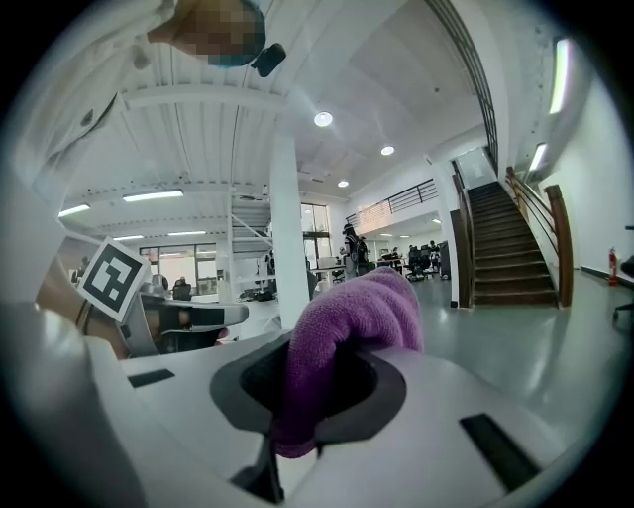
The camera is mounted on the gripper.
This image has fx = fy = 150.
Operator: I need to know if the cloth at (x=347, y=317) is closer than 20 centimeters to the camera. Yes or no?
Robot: yes
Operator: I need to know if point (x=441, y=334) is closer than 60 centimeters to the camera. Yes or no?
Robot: no
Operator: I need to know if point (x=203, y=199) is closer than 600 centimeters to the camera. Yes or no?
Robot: yes
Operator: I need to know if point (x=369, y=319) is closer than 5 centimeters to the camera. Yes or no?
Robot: no
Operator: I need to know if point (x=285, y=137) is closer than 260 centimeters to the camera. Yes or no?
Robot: yes
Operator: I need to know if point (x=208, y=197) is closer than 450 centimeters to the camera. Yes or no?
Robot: yes
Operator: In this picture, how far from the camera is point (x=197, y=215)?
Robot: It's about 372 centimeters away.
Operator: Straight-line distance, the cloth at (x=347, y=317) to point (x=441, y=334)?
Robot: The distance is about 170 centimeters.
